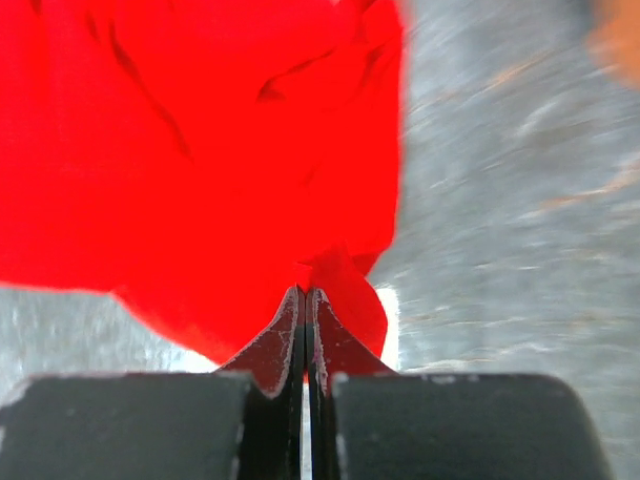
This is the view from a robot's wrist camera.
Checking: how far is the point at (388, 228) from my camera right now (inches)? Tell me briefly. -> In this image, the depth of the point at (388, 228) is roughly 11.7 inches.
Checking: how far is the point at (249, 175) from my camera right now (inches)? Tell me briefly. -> In this image, the depth of the point at (249, 175) is roughly 11.6 inches.
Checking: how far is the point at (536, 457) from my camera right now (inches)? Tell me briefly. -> In this image, the depth of the point at (536, 457) is roughly 1.2 inches.
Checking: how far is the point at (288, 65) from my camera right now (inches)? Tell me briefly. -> In this image, the depth of the point at (288, 65) is roughly 11.4 inches.
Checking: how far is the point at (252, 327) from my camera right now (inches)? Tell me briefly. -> In this image, the depth of the point at (252, 327) is roughly 11.1 inches.
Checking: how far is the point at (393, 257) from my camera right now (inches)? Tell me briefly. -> In this image, the depth of the point at (393, 257) is roughly 11.8 inches.
